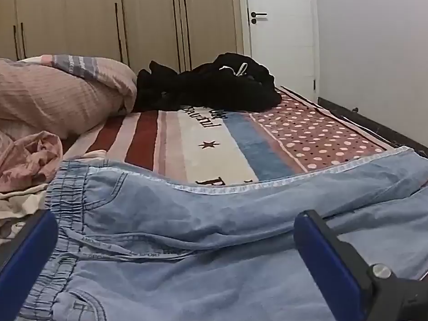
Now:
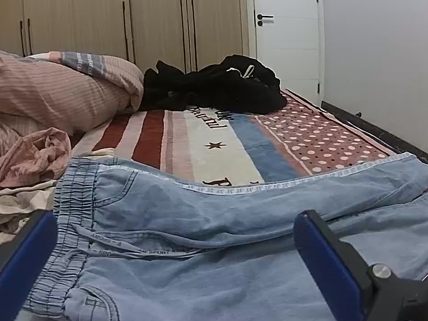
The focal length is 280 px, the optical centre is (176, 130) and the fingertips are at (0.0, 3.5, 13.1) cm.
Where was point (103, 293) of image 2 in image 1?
[91, 297]
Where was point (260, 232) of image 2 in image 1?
[252, 232]
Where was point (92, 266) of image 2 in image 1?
[82, 270]
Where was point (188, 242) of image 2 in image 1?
[180, 244]
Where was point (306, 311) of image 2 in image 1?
[299, 313]
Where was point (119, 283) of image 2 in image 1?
[108, 286]
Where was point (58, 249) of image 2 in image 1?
[48, 253]
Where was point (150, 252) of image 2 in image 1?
[141, 255]
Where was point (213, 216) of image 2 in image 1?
[204, 217]
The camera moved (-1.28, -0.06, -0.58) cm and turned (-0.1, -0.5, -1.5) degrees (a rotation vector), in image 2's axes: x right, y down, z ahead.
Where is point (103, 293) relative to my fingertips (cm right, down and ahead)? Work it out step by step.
Same point in image 1: (91, 297)
Lens distortion: too large to triangulate
Depth ≈ 23.6 cm
Right of the camera ≈ -7.2 cm
Down from the camera ≈ 16.2 cm
From the fingertips = (right, down, depth) - fingertips = (-7.2, 16.2, 23.6) - (0.0, 3.5, 13.1) = (-7.2, 12.7, 10.5) cm
Would the fingertips close on that exact spot? no
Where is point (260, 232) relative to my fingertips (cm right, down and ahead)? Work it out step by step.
Same point in image 1: (252, 232)
Lens distortion: too large to triangulate
Depth ≈ 34.0 cm
Right of the camera ≈ 11.1 cm
Down from the camera ≈ 13.5 cm
From the fingertips = (right, down, depth) - fingertips = (11.1, 13.5, 34.0) - (0.0, 3.5, 13.1) = (11.1, 10.0, 20.9) cm
Would the fingertips close on that exact spot? no
